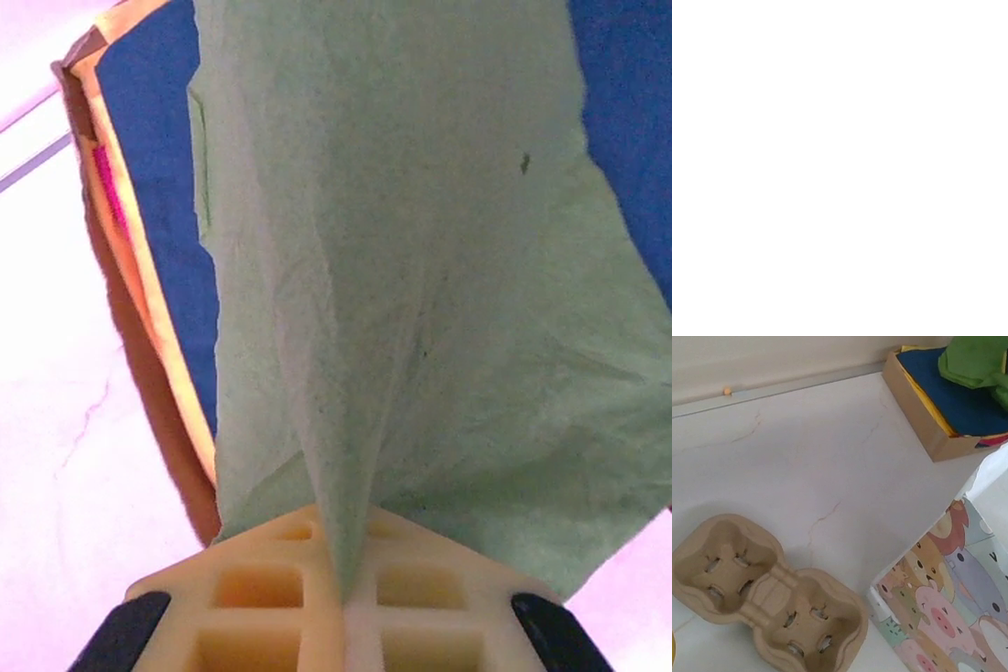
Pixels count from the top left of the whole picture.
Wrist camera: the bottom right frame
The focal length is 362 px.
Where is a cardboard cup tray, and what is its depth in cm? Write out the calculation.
Location: (768, 600)
Opposite edges: (685, 539), (853, 658)
Size in pixels = √((853 − 685)² + (658 − 539)²) = 206 px
Physical size ≈ 21.1 cm
Distance = focal length × physical size ÷ size in pixels = 362 × 21.1 ÷ 206 = 37.1 cm
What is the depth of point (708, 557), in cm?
39.8
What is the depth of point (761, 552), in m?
0.40
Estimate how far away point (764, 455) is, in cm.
51.7
